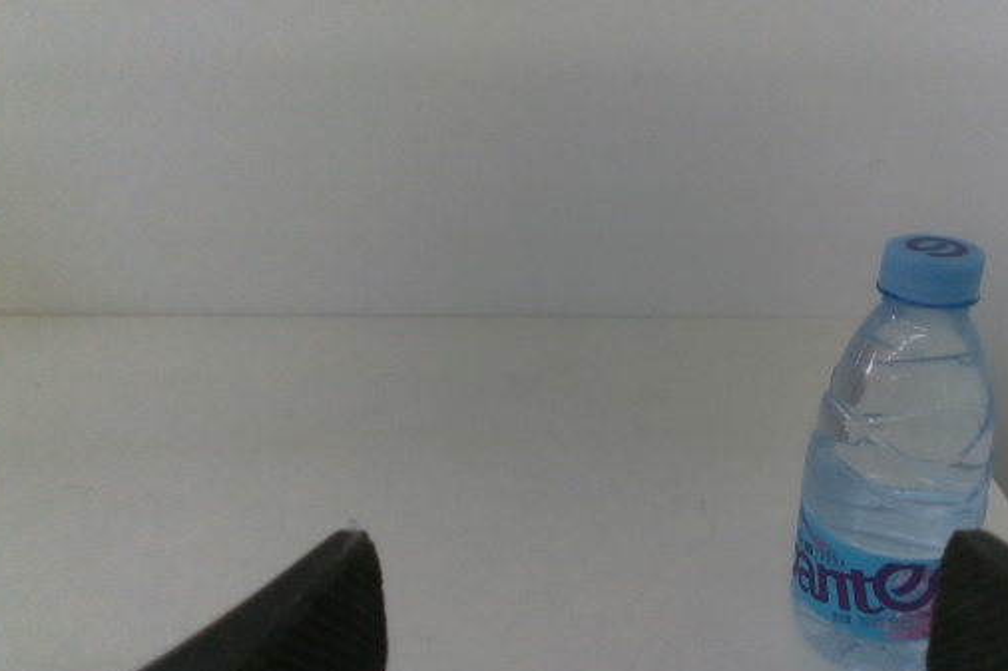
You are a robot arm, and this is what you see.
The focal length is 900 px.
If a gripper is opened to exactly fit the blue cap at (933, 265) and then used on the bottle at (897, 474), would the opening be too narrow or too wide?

too narrow

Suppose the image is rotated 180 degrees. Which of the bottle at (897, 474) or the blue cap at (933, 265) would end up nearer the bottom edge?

the blue cap

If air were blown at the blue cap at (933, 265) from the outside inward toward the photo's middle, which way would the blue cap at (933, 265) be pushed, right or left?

left

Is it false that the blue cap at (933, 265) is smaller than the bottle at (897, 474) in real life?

no

